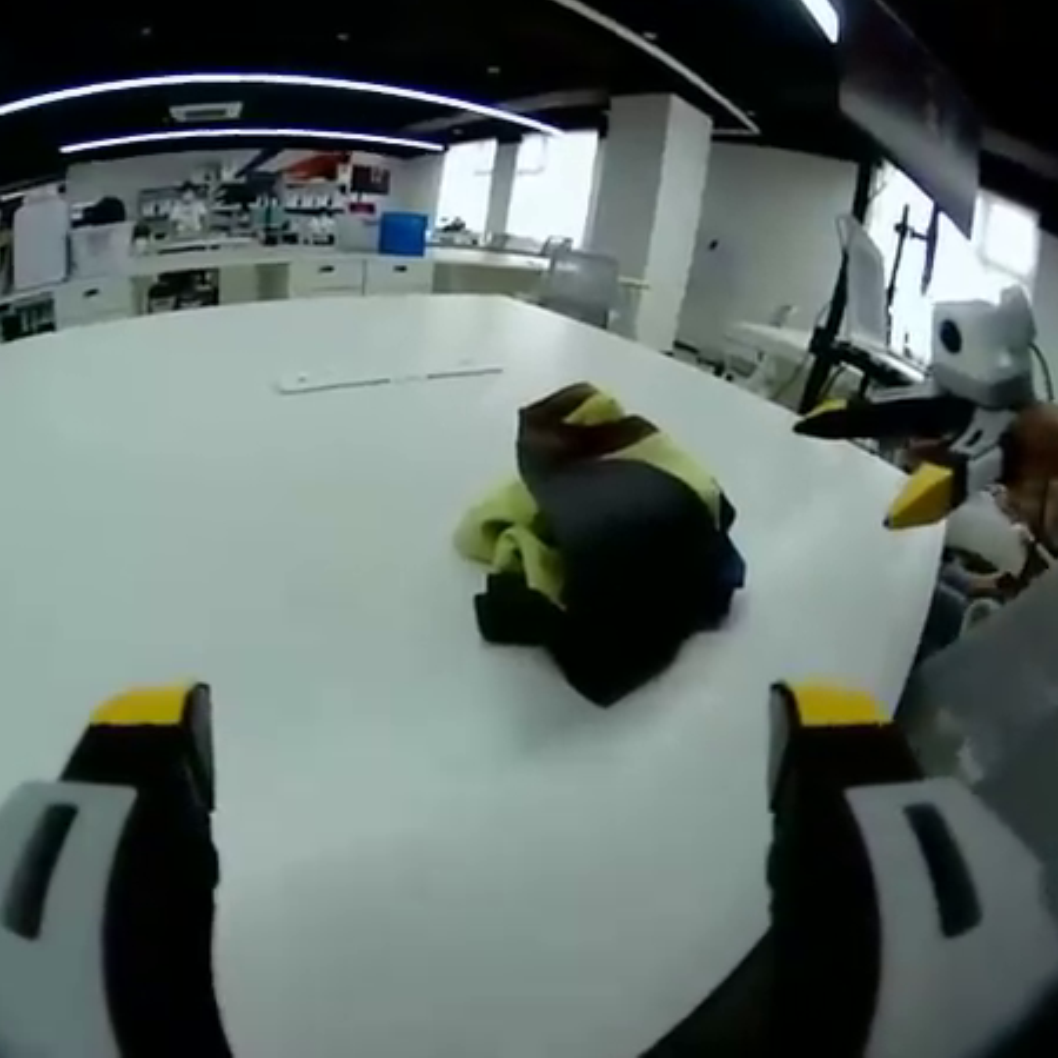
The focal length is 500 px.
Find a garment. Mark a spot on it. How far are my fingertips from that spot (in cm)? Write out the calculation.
Where the fingertips would meet: at (474, 676), depth ≈ 12.4 cm
Garment: at (610, 553), depth ≈ 20.3 cm
Forward = object depth - fingertip depth = 20.3 - 12.4 = 7.9 cm
Right of the fingertips ≈ 5.6 cm
Down from the fingertips ≈ -2.2 cm
Straight-line distance = sqrt(forward^2 + right^2 + down^2) = sqrt(7.9^2 + 5.6^2 + (-2.2)^2) = 9.9 cm
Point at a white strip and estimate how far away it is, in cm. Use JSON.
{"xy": [400, 142], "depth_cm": 538.4}
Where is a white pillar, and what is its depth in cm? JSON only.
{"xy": [657, 146], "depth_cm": 329.4}
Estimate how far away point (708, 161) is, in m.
3.885
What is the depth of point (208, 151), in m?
4.395
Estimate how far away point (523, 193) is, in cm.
522.9
